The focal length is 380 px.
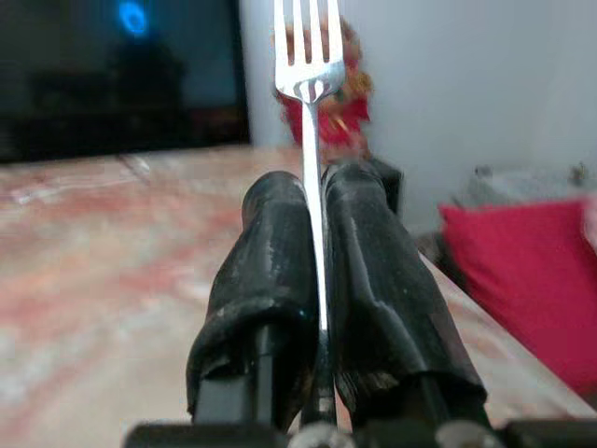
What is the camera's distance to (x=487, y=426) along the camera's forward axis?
6.2 cm

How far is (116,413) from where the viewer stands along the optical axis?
0.734 feet

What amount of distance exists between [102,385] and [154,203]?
0.322 meters

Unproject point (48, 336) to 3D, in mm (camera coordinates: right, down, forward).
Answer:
(-188, 89, 281)

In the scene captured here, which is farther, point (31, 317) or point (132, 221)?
point (132, 221)

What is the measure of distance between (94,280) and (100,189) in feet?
0.928

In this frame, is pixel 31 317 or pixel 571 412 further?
pixel 31 317

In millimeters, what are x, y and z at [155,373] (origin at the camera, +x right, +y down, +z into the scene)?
(-95, 103, 250)

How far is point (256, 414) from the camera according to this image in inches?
2.41

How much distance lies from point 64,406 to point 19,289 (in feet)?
0.531

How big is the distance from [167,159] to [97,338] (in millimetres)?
538

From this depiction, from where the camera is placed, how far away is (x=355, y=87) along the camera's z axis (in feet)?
3.986

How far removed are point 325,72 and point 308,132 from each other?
0.021 metres

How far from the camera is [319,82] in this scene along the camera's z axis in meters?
0.115

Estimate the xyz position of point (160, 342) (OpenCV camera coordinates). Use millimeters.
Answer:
(-101, 91, 276)

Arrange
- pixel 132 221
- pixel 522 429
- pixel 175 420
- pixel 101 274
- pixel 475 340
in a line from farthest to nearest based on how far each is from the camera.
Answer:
pixel 132 221 > pixel 101 274 > pixel 475 340 > pixel 175 420 > pixel 522 429

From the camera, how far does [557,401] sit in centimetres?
23.6

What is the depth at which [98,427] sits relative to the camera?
215mm

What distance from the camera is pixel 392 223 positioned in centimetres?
7.3

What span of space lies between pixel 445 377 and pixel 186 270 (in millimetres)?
329

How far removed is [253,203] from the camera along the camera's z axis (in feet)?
0.280

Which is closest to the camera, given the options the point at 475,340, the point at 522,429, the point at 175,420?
the point at 522,429

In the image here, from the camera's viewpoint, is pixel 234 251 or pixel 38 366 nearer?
pixel 234 251
